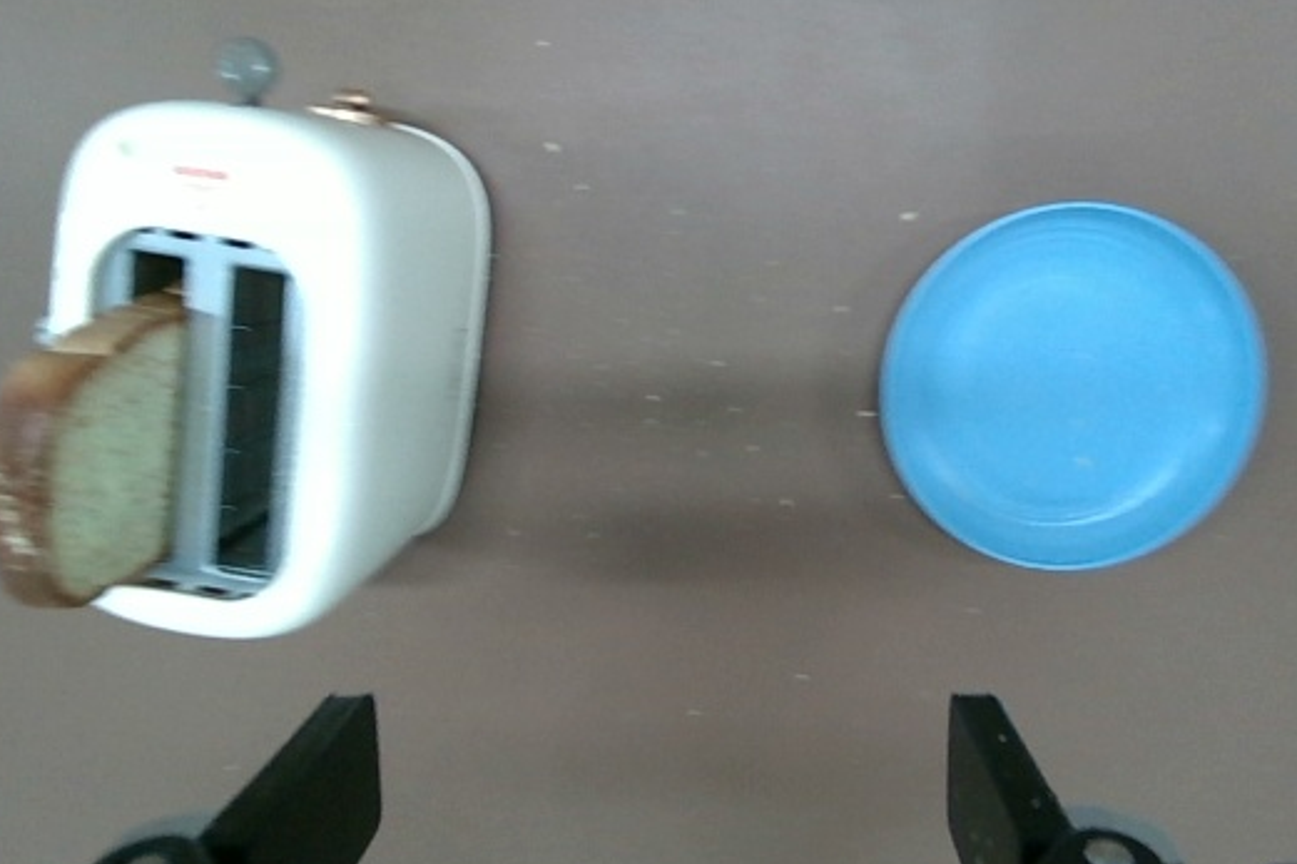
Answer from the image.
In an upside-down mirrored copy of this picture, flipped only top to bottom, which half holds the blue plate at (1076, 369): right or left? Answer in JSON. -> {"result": "right"}
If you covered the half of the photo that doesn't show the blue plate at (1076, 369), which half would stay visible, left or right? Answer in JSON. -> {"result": "right"}
